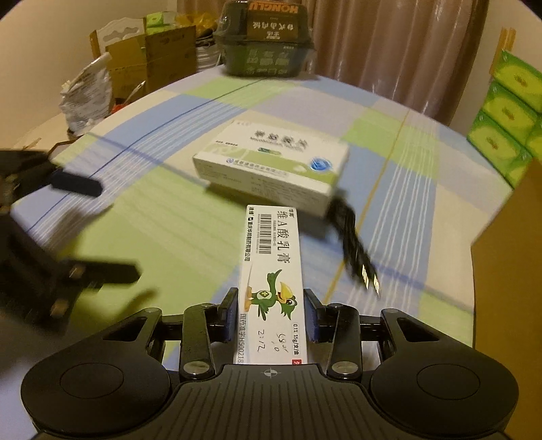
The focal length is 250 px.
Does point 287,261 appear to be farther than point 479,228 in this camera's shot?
No

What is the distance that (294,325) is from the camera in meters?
0.119

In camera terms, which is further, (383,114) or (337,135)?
(383,114)

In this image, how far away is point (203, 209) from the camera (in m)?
0.220

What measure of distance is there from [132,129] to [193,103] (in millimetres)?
110

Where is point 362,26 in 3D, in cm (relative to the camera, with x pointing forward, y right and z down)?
(90.5, 48.2, -106.1)

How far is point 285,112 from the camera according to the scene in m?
0.353

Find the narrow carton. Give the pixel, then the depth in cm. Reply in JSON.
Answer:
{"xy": [271, 288], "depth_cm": 13.4}

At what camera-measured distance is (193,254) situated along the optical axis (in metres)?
0.189

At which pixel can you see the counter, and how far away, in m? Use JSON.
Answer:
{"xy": [169, 237], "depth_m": 0.197}

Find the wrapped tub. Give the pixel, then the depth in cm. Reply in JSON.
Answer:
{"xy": [265, 41], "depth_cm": 38.1}

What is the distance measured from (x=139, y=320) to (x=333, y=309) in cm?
7.4

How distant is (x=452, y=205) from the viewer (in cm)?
25.4

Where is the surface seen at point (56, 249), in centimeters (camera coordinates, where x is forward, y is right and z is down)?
(17.6, -19.8, 1.5)

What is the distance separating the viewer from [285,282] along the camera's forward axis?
136 mm

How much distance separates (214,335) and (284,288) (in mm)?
52

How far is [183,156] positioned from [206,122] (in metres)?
0.084

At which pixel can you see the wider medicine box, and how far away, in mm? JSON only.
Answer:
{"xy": [271, 162], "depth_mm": 194}

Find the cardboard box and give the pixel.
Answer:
(508, 257)

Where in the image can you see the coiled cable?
(355, 250)

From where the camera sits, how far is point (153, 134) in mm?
298

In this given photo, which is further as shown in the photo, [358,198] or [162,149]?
[162,149]

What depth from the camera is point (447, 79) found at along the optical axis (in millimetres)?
853
